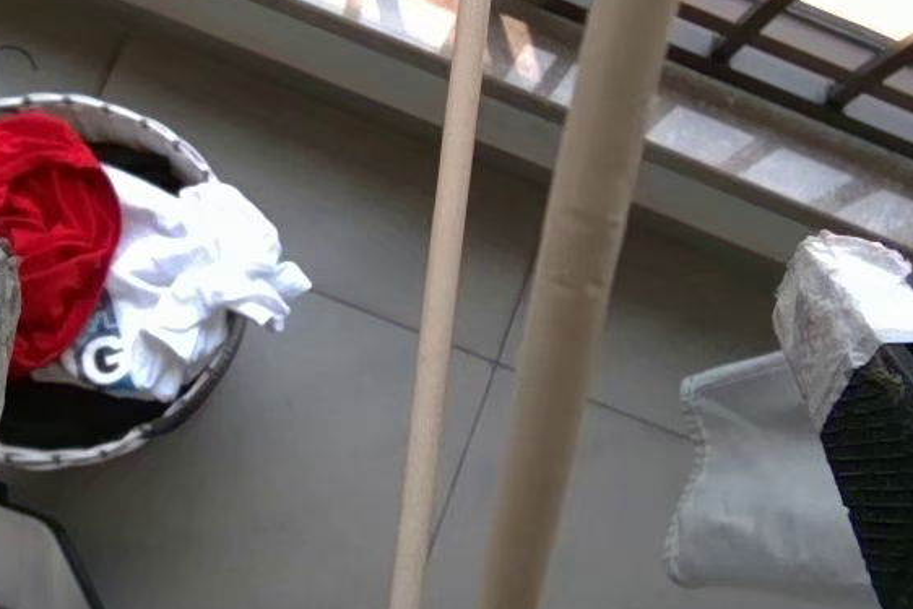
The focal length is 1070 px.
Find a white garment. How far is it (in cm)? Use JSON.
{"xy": [203, 272], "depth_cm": 93.5}
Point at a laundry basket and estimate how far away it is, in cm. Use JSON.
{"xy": [138, 145], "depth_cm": 104.3}
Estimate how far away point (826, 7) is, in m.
0.97
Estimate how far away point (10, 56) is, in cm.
132.8
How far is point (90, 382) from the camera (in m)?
0.95
